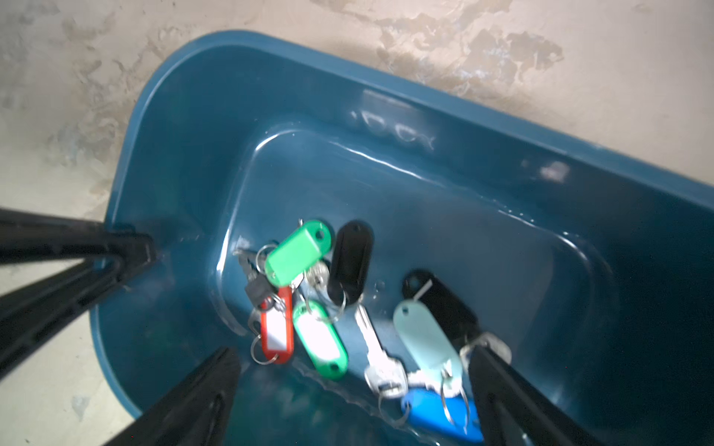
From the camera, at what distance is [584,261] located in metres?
0.150

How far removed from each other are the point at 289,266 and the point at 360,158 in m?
0.085

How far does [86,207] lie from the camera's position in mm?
222

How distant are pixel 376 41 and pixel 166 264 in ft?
0.689

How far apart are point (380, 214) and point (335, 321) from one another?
0.074 meters

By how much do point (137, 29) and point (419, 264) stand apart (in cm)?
33.4

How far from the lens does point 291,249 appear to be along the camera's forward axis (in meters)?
0.168

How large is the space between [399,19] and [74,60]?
0.325m

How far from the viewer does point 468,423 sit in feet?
0.485

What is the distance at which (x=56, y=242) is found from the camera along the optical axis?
0.101 metres

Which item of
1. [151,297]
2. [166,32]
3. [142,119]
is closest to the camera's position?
[142,119]

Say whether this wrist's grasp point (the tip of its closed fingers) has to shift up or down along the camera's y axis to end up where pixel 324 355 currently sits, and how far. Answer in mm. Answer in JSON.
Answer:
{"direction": "down", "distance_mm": 33}

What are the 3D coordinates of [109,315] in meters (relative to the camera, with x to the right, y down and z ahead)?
(-0.122, 0.044, 0.125)

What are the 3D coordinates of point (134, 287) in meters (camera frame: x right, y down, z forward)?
(-0.120, 0.034, 0.137)

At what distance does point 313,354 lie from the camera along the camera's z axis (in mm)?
168

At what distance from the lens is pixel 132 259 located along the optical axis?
0.404 ft

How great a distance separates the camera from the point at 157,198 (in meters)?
0.138

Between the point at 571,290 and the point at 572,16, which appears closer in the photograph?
the point at 571,290

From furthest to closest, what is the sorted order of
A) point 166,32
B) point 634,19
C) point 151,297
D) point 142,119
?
point 166,32
point 634,19
point 151,297
point 142,119

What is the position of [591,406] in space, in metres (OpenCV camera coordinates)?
(0.129, 0.093, 0.135)

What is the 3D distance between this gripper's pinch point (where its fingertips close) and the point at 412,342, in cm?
7.0

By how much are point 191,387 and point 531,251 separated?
18.0cm

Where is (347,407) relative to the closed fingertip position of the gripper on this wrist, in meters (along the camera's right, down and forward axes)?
(-0.003, 0.059, 0.062)

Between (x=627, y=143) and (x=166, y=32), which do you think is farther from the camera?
(x=166, y=32)

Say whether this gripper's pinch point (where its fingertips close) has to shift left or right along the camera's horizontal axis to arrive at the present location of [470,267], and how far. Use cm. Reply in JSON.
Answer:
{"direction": "right", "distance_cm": 7.4}

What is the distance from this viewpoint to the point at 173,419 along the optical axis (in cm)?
6.4
